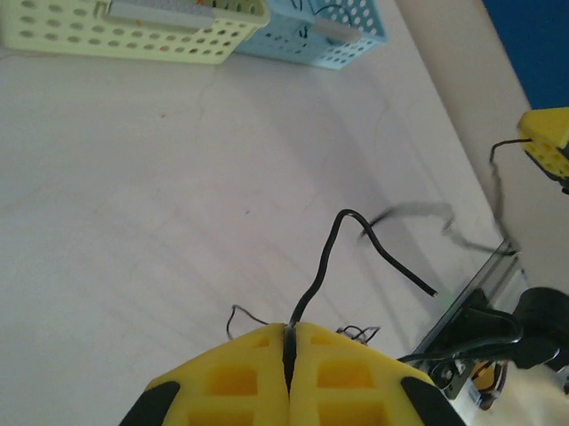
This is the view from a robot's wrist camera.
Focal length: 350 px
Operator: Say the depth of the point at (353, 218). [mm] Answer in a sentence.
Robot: From the lens, the point at (353, 218) is about 436 mm away.
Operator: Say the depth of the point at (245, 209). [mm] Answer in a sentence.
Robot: From the lens, the point at (245, 209) is about 343 mm away.
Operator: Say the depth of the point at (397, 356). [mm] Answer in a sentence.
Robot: From the lens, the point at (397, 356) is about 414 mm away.
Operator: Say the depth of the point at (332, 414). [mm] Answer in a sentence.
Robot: From the lens, the point at (332, 414) is about 59 mm away.
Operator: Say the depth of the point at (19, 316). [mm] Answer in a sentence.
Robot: From the lens, the point at (19, 316) is about 217 mm away.
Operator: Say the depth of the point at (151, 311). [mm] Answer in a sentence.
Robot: From the lens, the point at (151, 311) is about 265 mm away.
